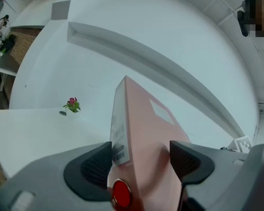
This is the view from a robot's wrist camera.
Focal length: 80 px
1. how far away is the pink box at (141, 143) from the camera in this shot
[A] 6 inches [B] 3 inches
B
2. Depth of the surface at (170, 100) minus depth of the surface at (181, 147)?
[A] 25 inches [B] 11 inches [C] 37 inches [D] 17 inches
A
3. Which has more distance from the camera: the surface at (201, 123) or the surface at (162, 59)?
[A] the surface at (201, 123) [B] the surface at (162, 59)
A
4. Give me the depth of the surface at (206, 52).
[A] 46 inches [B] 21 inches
B
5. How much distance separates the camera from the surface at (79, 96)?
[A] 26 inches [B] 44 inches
A
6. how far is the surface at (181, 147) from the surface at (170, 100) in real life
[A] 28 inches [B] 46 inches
A
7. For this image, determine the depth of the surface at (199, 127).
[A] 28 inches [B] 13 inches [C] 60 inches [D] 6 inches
A
